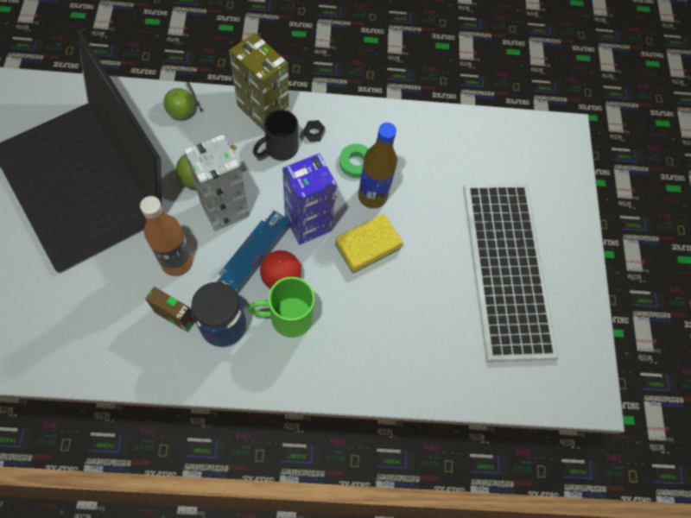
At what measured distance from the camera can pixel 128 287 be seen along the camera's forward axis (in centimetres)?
117.1

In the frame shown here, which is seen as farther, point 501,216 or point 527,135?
point 527,135

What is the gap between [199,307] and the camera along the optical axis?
1035 mm

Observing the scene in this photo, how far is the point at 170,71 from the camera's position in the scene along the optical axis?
2.364 metres

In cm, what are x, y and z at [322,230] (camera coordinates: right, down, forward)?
(-4.3, -5.3, 121.7)

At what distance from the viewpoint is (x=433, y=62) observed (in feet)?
8.069

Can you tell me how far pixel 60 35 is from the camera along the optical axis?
2391 millimetres

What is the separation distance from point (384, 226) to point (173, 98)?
1.604 feet

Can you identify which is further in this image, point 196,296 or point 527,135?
point 527,135

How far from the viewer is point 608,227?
7.344ft

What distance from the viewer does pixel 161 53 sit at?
2.390 meters

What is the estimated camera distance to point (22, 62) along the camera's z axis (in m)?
2.335

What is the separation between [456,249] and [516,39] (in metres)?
1.608

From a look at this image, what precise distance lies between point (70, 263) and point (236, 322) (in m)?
0.354

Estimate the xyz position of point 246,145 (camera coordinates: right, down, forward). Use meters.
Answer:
(-0.201, -0.230, 1.301)

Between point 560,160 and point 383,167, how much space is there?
17.25 inches

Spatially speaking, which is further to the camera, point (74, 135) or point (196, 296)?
point (74, 135)
